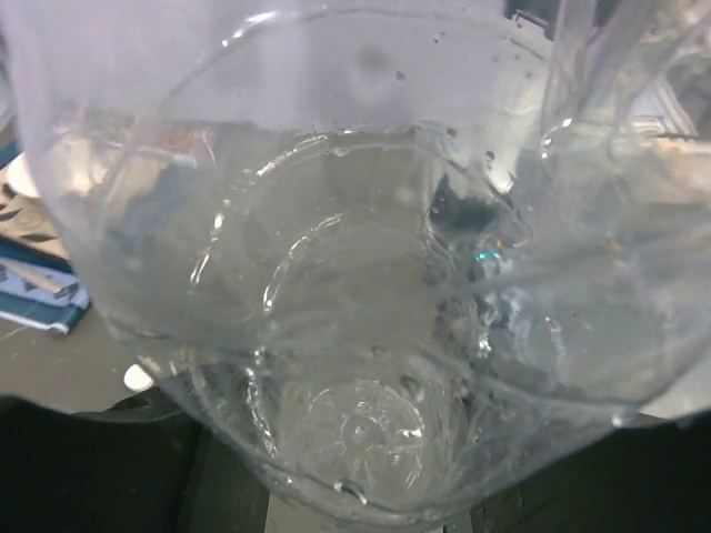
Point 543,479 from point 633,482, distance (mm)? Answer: 19 mm
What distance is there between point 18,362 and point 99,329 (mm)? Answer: 88 mm
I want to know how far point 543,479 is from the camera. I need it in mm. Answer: 63 mm
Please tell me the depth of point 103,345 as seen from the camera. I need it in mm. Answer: 514 mm
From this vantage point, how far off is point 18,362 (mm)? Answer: 492 mm
